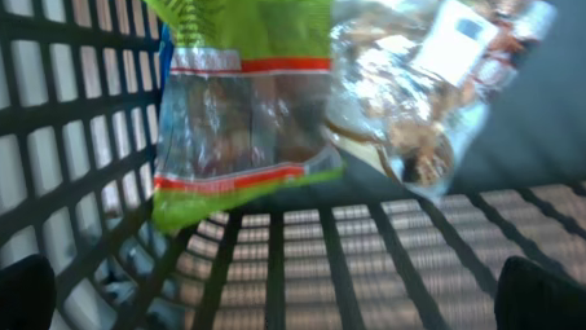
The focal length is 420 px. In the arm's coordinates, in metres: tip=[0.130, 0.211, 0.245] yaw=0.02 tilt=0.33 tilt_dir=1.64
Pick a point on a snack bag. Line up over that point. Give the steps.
Snack bag: at (246, 148)
Going straight down, the gripper lands at: (272, 150)
Error right in the image ≈ -0.017 m
Error up in the image ≈ 0.002 m
Image right, in the arm's axes = (cos(yaw), sin(yaw)) = (cos(0.02), sin(0.02)) = (1.000, 0.020)
Image up, in the arm's axes = (-sin(yaw), cos(yaw)) = (-0.020, 1.000)
Move = error right × image right + error up × image up = -0.017 × (1.000, 0.020) + 0.002 × (-0.020, 1.000) = (-0.017, 0.002) m
Goal = tip + move = (0.130, 0.211) + (-0.017, 0.002) = (0.113, 0.213) m
Distance to move = √((-0.017)² + 0.002²) = 0.017 m
Lined up already (within 0.02 m)? 0.017 < 0.02, so yes
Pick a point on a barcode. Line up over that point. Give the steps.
Barcode: at (467, 27)
Going straight down, the gripper lands at: (272, 150)
Error right in the image ≈ 0.134 m
Error up in the image ≈ 0.082 m
Image right, in the arm's axes = (cos(yaw), sin(yaw)) = (cos(0.02), sin(0.02)) = (1.000, 0.020)
Image up, in the arm's axes = (-sin(yaw), cos(yaw)) = (-0.020, 1.000)
Move = error right × image right + error up × image up = 0.134 × (1.000, 0.020) + 0.082 × (-0.020, 1.000) = (0.132, 0.085) m
Goal = tip + move = (0.130, 0.211) + (0.132, 0.085) = (0.262, 0.296) m
Distance to move = √(0.132² + 0.085²) = 0.157 m
Lined up already (within 0.02 m)? 0.157 ≥ 0.02, so no
